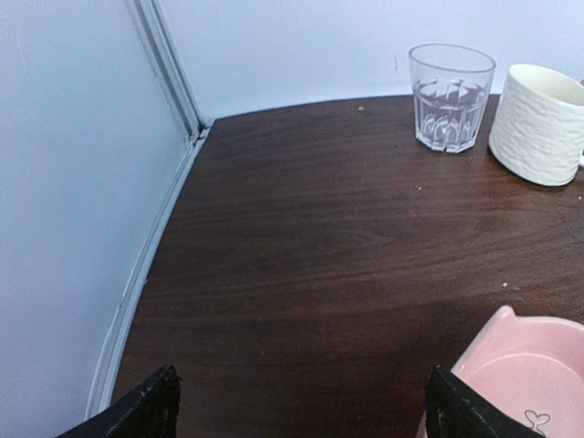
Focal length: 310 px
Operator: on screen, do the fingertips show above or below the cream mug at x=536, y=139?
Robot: below
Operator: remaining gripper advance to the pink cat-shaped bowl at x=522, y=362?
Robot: about 2.6 cm
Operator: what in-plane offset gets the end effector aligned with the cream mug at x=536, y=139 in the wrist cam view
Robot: right by 19.8 cm, up by 7.2 cm
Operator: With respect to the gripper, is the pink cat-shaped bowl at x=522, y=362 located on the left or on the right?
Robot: right
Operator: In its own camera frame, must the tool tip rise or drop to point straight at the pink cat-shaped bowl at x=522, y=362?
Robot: down
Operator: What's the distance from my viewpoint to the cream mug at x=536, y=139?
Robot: about 20.2 cm
